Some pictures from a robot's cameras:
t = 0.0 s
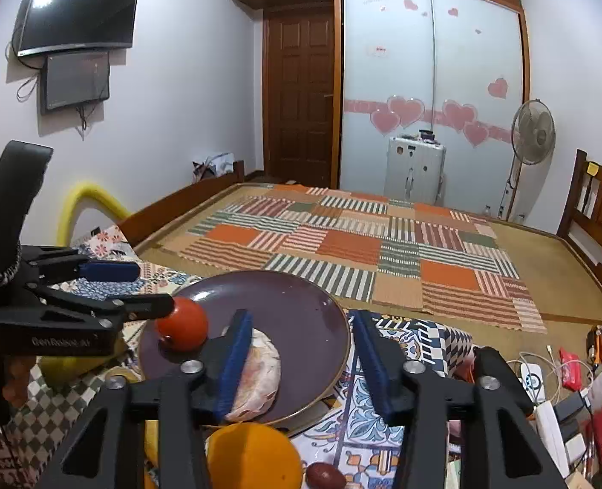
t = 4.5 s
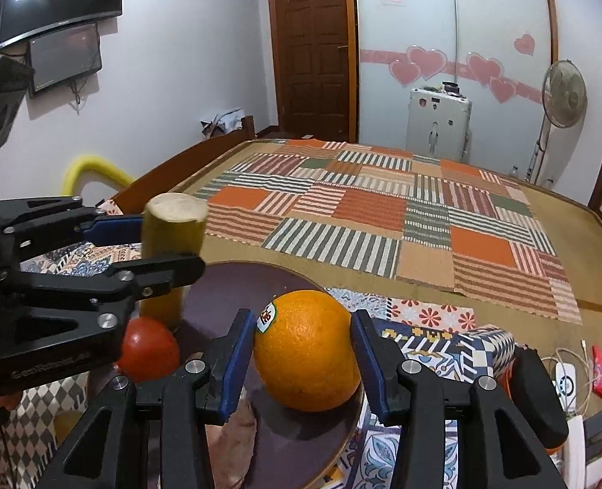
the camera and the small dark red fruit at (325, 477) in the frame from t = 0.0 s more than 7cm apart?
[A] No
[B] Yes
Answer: B
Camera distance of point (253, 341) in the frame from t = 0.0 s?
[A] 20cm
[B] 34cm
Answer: A
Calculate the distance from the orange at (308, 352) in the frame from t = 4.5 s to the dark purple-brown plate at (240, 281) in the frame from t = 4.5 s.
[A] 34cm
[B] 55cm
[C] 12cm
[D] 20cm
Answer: C
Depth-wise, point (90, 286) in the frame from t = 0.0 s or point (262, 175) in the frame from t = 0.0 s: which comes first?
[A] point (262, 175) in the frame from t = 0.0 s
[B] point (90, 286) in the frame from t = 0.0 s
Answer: B
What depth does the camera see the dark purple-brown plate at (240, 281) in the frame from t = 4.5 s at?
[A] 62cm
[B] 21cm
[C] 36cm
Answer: B
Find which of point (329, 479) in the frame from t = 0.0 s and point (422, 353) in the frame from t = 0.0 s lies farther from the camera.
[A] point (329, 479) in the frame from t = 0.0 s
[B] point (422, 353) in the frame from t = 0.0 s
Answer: B
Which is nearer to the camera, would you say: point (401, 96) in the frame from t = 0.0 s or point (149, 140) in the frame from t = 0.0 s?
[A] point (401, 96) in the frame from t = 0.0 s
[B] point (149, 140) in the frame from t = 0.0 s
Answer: B
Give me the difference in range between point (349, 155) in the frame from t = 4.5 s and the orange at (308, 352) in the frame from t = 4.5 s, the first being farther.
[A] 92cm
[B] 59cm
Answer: A
